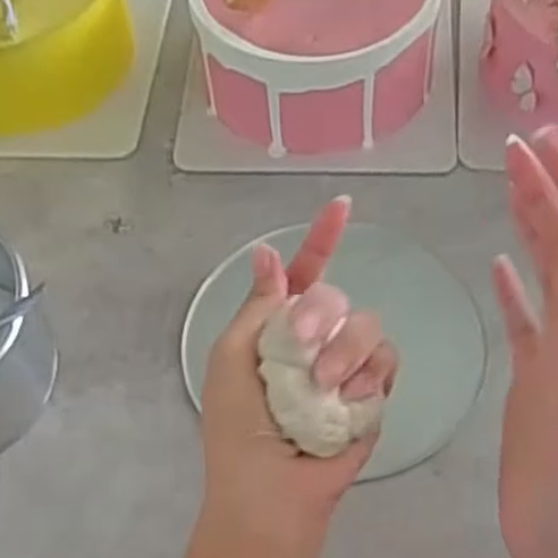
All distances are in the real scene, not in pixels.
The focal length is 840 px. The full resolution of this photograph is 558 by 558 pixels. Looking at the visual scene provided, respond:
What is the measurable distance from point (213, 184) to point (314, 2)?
0.143m

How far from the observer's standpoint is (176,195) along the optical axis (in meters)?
0.625

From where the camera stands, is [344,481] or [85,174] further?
[85,174]

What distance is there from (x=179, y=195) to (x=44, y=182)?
10.5cm

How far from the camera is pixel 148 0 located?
2.438 ft

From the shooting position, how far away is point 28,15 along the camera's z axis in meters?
0.610

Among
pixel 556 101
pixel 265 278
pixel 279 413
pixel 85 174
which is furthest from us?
pixel 85 174

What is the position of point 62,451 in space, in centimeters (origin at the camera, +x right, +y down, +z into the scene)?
(-13.1, 10.6, 50.7)

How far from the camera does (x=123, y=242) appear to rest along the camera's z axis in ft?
1.977

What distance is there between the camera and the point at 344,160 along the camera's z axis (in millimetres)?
634

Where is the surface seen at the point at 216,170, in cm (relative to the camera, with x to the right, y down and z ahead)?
(-4.6, -7.8, 63.6)

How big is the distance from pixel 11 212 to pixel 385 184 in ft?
0.889

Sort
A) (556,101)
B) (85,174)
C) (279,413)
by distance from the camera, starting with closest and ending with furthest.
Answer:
1. (279,413)
2. (556,101)
3. (85,174)

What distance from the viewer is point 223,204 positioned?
2.018 ft

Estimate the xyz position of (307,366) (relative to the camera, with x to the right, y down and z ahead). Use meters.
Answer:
(0.011, 0.032, 0.302)

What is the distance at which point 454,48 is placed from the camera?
27.08 inches

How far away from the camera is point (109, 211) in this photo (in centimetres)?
62.1

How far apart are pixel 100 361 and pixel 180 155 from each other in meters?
0.181

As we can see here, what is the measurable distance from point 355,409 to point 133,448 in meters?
0.233

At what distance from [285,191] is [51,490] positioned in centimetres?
26.6

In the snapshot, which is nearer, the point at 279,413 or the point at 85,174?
the point at 279,413

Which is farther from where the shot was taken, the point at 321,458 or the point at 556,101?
the point at 556,101

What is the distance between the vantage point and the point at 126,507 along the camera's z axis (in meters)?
0.482
